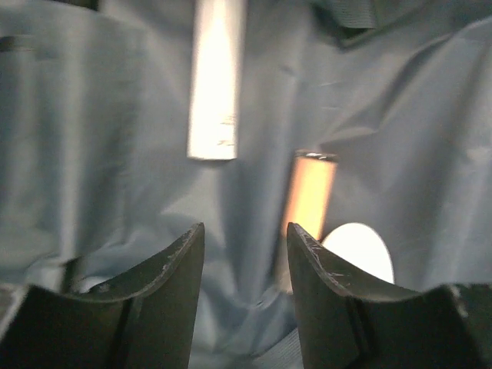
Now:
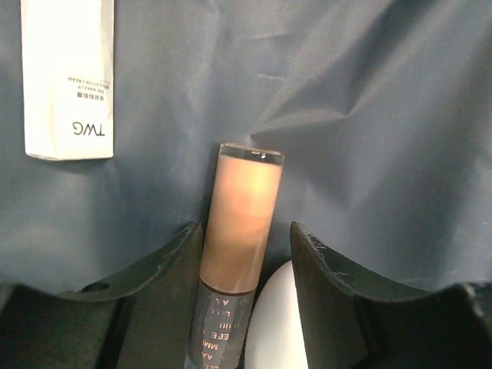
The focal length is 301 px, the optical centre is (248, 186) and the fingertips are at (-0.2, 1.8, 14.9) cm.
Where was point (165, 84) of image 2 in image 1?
[266, 115]
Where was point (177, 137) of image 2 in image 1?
[273, 146]
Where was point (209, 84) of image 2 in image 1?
[291, 115]
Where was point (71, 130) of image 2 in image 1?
[216, 142]
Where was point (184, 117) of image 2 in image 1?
[277, 134]
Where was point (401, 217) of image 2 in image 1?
[411, 196]
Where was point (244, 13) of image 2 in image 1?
[314, 72]
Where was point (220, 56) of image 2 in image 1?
[299, 98]
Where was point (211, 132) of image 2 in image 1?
[293, 143]
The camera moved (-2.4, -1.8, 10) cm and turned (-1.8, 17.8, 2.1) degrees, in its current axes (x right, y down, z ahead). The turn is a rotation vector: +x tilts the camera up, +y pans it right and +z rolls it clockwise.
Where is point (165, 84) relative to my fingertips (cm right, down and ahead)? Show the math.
Match in image 1: (266, 115)
Lens distortion: small, but there's too little parallax to triangulate reliably
Depth by eye: about 15.2 cm
Right of the camera = (x - centre x) * depth / focal length = (165 - 248) * 15.2 / 301 = -4.2 cm
Down from the camera = (y - centre y) * depth / focal length = (84 - 186) * 15.2 / 301 = -5.2 cm
Offset = (right, down, depth) - fingertips = (-4.2, -5.2, 15.2) - (-0.2, 1.8, 14.9) = (-4.0, -7.0, 0.3) cm
Is that point where the fingertips would close? no
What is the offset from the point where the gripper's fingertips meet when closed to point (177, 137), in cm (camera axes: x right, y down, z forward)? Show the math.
Match in image 1: (273, 146)
Lens distortion: small
With the camera's turn undone = (273, 146) rotated by (1.8, -17.8, -2.1) degrees = (176, 136)
Parallax in x = 176 - 177 = -1 px, too small to triangulate
Depth by eye: about 15.1 cm
Right of the camera = (x - centre x) * depth / focal length = (177 - 248) * 15.1 / 301 = -3.6 cm
Down from the camera = (y - centre y) * depth / focal length = (137 - 186) * 15.1 / 301 = -2.5 cm
Offset = (right, down, depth) - fingertips = (-3.6, -2.5, 15.1) - (-0.2, 1.8, 14.9) = (-3.4, -4.3, 0.2) cm
Is that point where the fingertips would close? no
